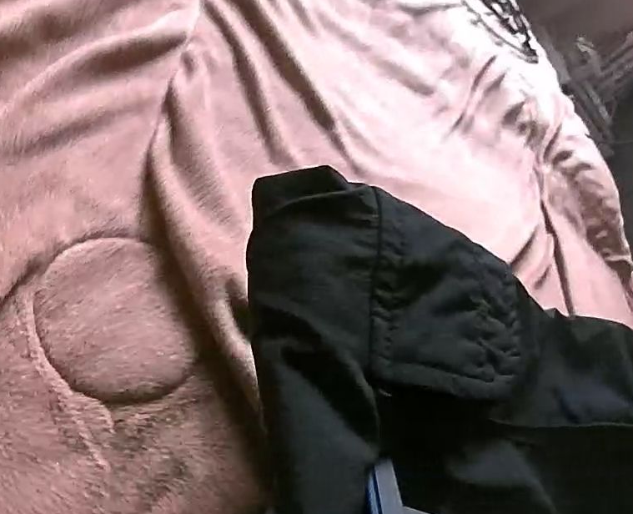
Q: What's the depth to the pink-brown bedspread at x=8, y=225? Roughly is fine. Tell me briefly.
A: 0.12 m, roughly.
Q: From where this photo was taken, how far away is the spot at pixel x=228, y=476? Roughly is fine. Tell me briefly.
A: It's about 0.14 m away.
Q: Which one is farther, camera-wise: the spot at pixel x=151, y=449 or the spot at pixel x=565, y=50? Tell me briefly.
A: I'd go with the spot at pixel x=565, y=50.
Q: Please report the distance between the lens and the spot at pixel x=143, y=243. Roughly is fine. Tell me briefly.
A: 0.16 m or so.
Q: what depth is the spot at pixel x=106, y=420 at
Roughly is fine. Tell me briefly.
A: It's roughly 0.13 m from the lens.
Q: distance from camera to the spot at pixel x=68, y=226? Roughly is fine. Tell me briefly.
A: Roughly 0.14 m.
